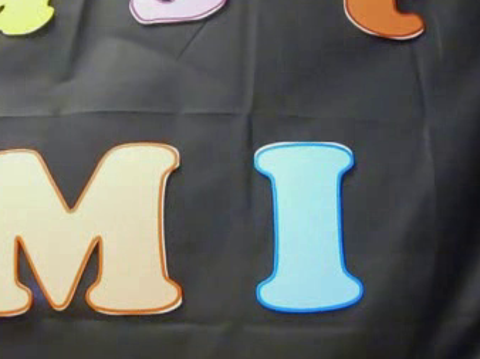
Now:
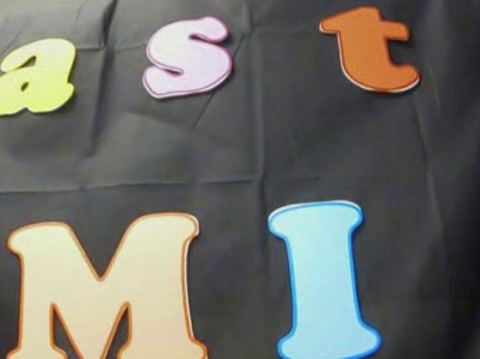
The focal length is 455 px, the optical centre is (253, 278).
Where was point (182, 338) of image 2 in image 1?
[155, 277]
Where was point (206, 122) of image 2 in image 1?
[194, 52]
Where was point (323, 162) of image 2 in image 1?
[316, 101]
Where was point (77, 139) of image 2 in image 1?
[53, 63]
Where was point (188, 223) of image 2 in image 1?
[168, 154]
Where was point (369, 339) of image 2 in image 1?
[351, 289]
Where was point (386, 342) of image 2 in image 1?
[368, 294]
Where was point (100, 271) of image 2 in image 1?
[70, 203]
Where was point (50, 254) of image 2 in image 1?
[17, 183]
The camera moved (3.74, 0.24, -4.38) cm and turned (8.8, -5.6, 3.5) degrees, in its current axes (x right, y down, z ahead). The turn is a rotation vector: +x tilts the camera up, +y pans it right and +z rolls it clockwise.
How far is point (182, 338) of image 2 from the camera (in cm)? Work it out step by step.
In image 1: (155, 277)
Lens distortion: too large to triangulate
Estimated depth ~ 74.7 cm
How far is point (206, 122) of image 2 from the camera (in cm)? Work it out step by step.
In image 1: (194, 52)
Lens distortion: too large to triangulate
Estimated depth ~ 84.6 cm
